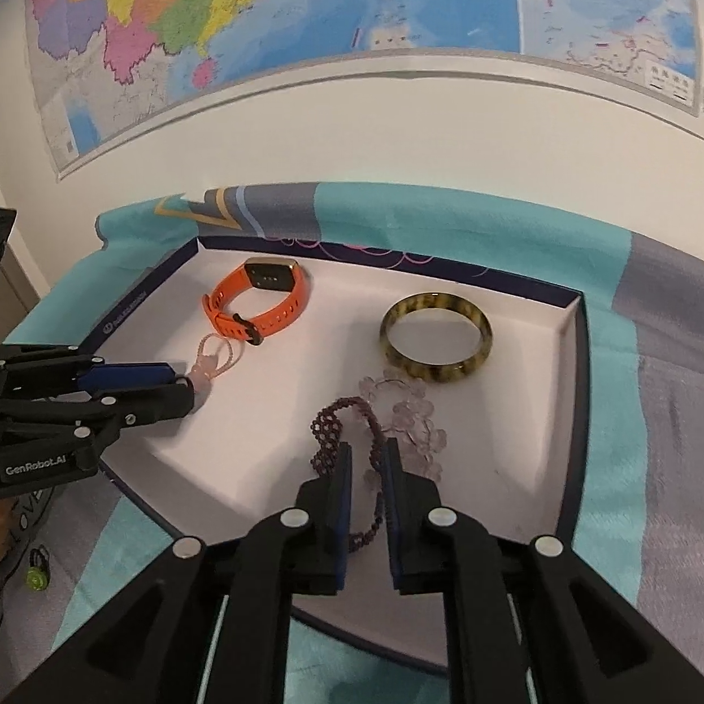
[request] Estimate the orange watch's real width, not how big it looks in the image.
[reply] 6.6 centimetres
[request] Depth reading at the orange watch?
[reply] 22.5 centimetres
